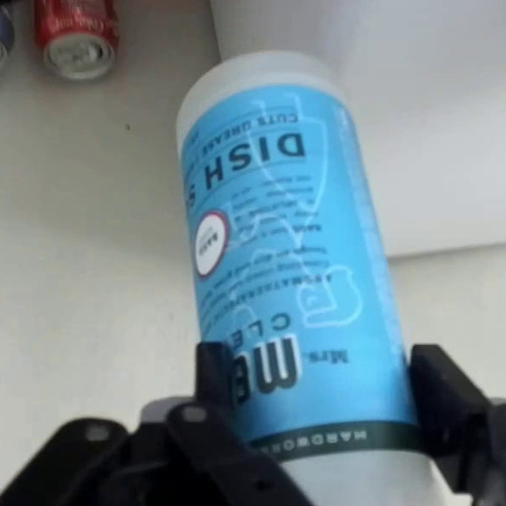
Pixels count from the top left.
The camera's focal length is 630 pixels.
1. Check whether the width of the blue label is under 0.02 m. (yes/no)
no
